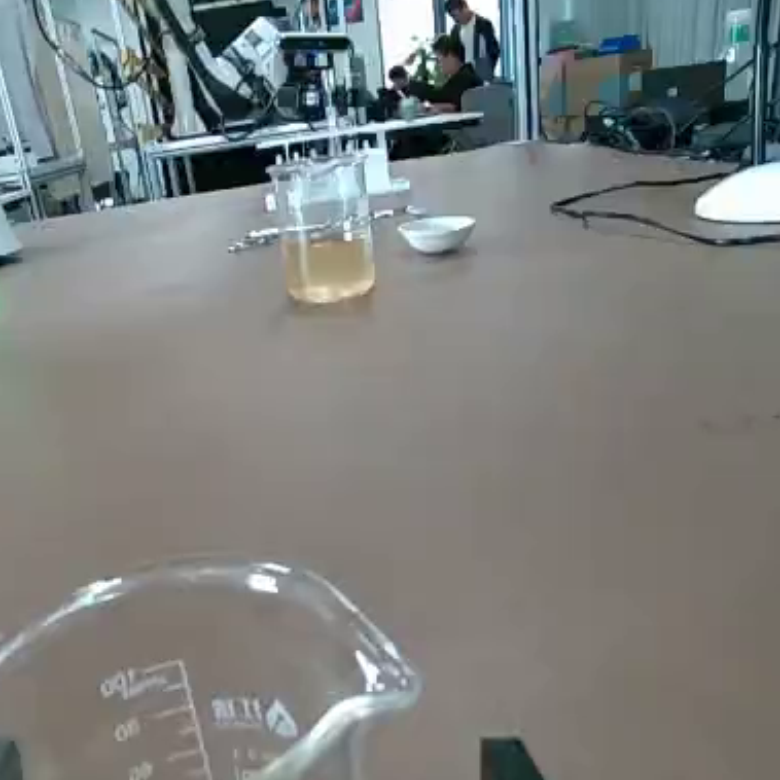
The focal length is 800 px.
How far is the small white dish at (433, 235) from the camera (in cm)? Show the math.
Real size ≈ 5.6 cm
Edge pixels: (404, 235), (468, 235)
Apparent size = 468 − 404 = 64 px
Depth = focal length × real size ÷ apparent size = 800 × 5.6 ÷ 64 = 70.0 cm
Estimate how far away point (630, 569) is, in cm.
23.9
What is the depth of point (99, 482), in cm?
35.7
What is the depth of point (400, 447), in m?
0.347
